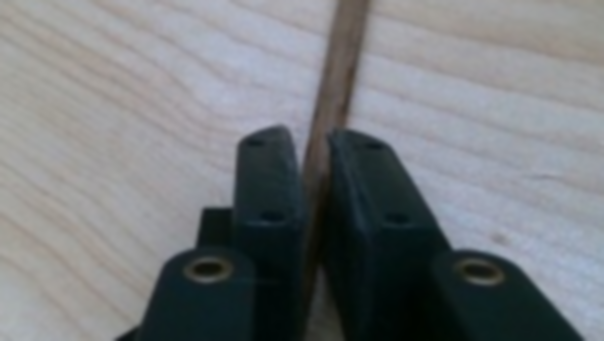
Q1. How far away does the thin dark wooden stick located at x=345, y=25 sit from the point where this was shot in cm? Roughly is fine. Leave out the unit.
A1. 13

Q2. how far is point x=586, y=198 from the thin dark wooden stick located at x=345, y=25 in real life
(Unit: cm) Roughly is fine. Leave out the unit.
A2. 6

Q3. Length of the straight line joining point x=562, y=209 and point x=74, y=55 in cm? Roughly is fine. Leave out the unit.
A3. 11

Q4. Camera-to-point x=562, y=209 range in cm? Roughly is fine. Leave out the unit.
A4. 12

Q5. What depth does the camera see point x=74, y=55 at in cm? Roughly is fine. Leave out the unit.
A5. 13

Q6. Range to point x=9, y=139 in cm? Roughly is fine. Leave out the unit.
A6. 12

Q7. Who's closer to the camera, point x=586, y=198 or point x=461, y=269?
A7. point x=461, y=269

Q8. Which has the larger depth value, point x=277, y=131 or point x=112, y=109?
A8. point x=112, y=109

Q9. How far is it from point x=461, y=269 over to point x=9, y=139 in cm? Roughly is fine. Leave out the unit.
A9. 10

